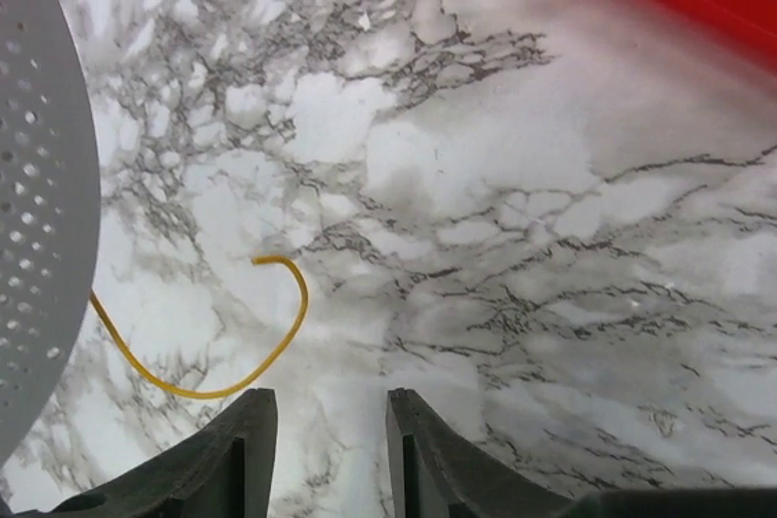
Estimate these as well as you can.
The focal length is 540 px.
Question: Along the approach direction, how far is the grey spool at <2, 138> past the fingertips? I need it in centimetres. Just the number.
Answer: 1.6

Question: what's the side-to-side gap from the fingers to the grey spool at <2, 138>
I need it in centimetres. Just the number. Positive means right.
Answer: -6.3

